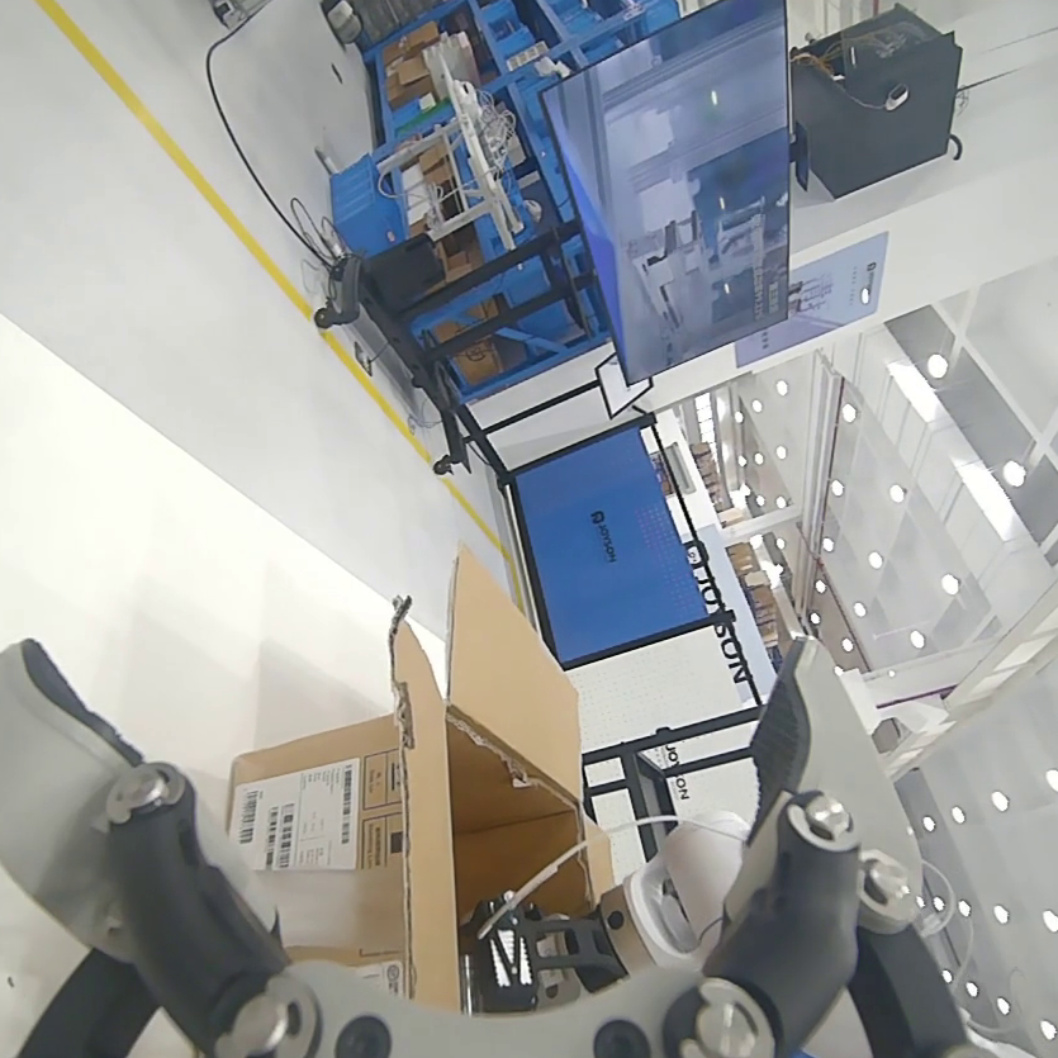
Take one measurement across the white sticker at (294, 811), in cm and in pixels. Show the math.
Actual size ≈ 5.5 cm
Edge pixels: (294, 773), (296, 868)
Apparent size = sqrt((296 - 294)^2 + (868 - 773)^2) = 95 px
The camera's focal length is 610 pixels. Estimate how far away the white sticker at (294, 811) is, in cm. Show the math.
Distance from the camera = focal length * actual size / apparent size = 610 * 5.5 / 95 = 35.3 cm
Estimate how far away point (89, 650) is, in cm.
33.4
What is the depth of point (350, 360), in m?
2.463
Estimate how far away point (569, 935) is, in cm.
43.5
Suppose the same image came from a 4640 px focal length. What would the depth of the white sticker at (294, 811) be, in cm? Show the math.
Distance from the camera = focal length * actual size / apparent size = 4640 * 5.5 / 95 = 268.6 cm
